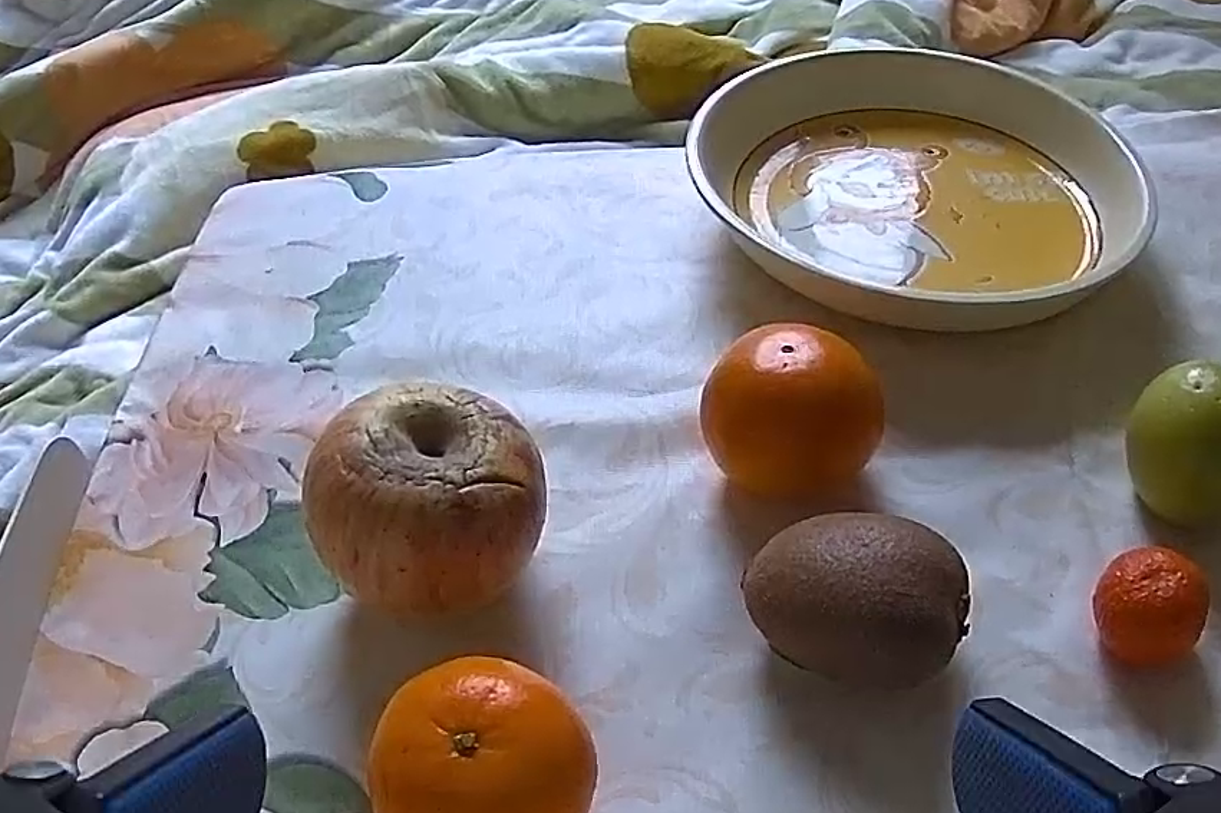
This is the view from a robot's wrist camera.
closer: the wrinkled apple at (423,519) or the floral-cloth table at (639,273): wrinkled apple
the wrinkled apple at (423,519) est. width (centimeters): 7
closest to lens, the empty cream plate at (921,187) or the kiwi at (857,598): kiwi
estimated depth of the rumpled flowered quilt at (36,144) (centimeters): 87
